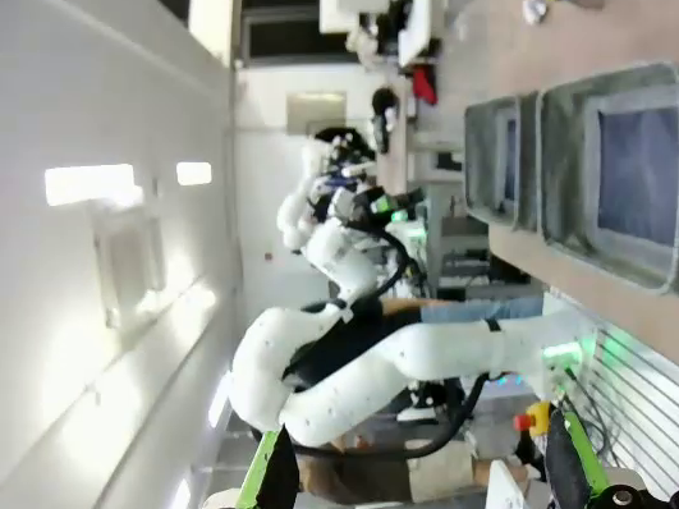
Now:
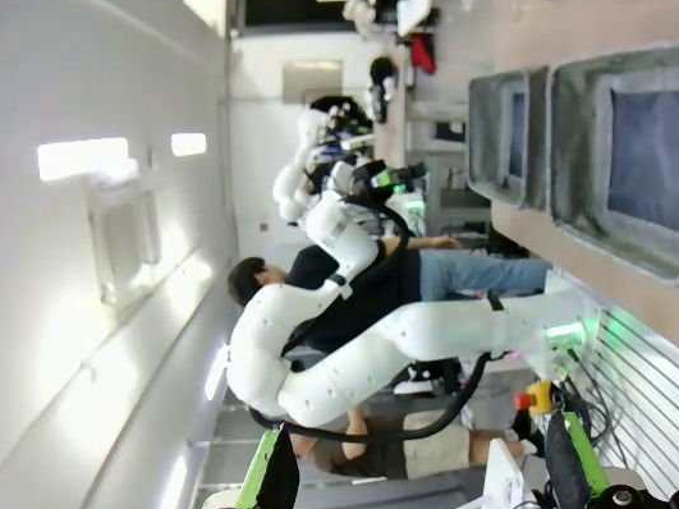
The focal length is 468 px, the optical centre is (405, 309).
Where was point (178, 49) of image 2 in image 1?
[183, 78]
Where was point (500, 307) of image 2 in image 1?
[498, 328]
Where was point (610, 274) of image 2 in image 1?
[602, 290]
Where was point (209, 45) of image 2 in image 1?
[214, 75]
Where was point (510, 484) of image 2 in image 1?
[511, 504]
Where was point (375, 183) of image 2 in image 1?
[374, 208]
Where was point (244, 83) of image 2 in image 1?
[249, 114]
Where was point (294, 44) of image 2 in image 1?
[298, 74]
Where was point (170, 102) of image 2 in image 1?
[176, 131]
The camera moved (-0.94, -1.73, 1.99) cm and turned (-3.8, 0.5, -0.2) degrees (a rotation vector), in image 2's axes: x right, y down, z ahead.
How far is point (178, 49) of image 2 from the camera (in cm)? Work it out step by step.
Same point in image 1: (183, 78)
Lens distortion: too large to triangulate
Estimated depth ≈ 349.1 cm
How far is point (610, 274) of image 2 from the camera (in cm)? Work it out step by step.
Same point in image 1: (602, 290)
Lens distortion: too large to triangulate
Estimated depth ≈ 59.5 cm
